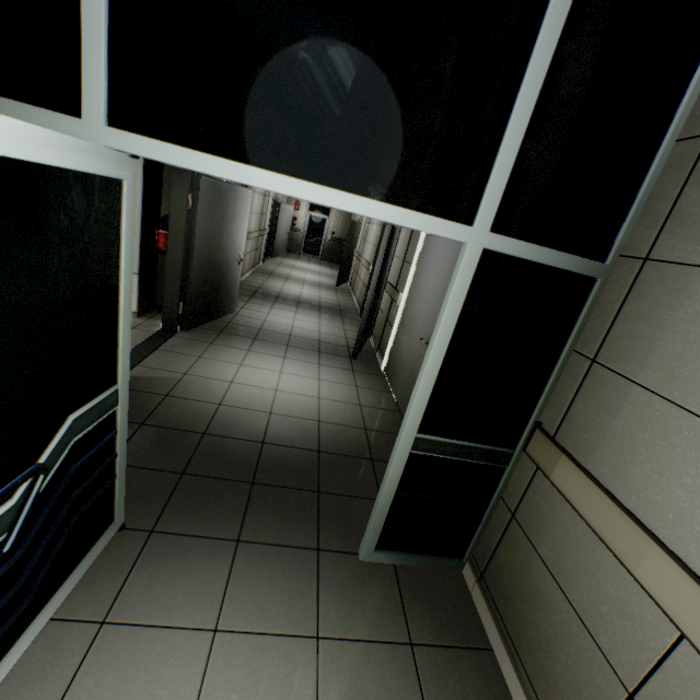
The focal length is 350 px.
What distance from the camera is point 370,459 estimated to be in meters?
3.22

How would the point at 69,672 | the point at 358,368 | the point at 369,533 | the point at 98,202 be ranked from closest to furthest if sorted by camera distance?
the point at 98,202
the point at 69,672
the point at 369,533
the point at 358,368

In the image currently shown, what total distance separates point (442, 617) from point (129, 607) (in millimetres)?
1653

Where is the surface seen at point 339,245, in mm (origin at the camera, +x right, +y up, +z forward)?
(-504, 5064, 16969)

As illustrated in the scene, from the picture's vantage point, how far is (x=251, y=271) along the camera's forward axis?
9.83 m

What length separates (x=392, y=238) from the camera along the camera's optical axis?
541 cm

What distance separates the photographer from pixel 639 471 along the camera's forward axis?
4.49ft

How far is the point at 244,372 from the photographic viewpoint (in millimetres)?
4227

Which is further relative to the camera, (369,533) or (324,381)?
(324,381)

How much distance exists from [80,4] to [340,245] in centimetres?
1623

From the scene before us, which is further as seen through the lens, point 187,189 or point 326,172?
point 187,189

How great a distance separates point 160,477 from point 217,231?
11.8 feet

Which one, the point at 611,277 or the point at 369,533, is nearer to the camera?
the point at 611,277

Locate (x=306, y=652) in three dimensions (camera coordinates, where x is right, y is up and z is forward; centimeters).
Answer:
(-21, -146, 169)

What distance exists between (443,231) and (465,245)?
0.45ft

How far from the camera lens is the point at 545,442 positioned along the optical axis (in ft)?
5.95

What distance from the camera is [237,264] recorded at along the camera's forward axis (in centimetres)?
579

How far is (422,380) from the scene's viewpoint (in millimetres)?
1806

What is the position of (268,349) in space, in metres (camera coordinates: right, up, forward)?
(-1.18, 0.01, 5.07)

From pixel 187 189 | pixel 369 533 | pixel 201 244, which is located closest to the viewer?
pixel 369 533

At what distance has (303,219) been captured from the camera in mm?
16391

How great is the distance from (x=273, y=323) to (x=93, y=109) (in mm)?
4987

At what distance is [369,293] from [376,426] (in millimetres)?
2113
